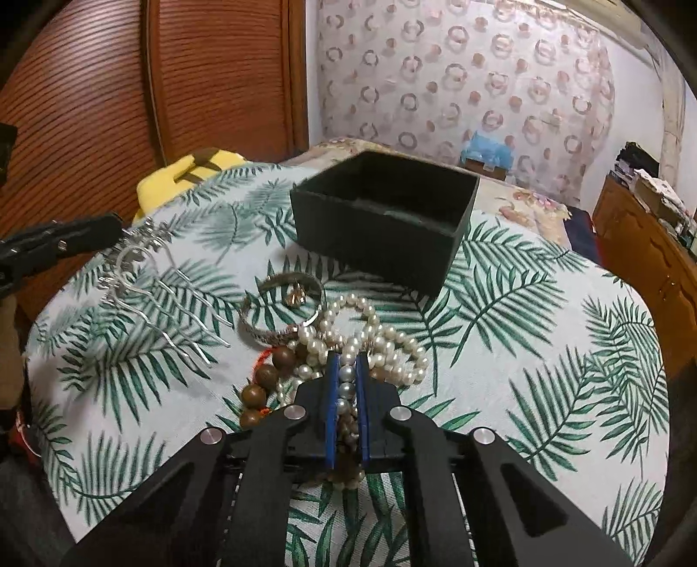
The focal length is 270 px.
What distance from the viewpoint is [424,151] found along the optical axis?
5.978ft

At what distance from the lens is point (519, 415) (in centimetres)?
12.4

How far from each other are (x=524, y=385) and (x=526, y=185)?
6.807ft

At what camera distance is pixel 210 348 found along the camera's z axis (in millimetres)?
162

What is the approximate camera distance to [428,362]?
0.15 metres

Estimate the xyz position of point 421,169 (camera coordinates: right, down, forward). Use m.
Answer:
(0.076, -0.127, 0.245)

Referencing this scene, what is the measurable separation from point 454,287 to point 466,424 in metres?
0.11

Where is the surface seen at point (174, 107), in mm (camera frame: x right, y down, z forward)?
(-579, -628, 595)

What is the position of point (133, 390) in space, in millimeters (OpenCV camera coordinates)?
(-149, 67, 134)

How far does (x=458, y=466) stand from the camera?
64 mm

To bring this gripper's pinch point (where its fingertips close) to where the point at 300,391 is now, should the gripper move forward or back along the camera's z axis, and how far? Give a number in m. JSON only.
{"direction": "back", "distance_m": 0.036}

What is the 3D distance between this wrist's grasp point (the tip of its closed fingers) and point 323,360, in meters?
0.01

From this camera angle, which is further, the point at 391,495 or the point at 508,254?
the point at 508,254

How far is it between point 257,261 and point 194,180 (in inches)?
22.14

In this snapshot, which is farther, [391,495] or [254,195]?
[254,195]

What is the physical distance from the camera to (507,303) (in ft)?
0.61

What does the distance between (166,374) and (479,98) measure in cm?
215.6

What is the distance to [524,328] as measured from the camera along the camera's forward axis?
168 mm

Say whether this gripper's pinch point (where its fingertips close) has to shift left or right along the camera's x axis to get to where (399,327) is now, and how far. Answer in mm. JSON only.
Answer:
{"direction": "right", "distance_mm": 33}

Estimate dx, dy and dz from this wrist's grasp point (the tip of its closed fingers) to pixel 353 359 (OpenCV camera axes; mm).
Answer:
(2, -5, -1)

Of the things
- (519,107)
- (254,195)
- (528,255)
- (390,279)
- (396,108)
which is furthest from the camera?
(396,108)

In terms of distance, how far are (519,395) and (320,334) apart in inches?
5.17

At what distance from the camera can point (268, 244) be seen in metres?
0.24

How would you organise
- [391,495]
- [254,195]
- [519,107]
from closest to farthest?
[391,495]
[254,195]
[519,107]

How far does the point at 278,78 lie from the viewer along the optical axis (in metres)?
0.94

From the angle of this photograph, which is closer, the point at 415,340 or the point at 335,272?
the point at 415,340

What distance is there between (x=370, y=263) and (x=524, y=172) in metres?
2.04
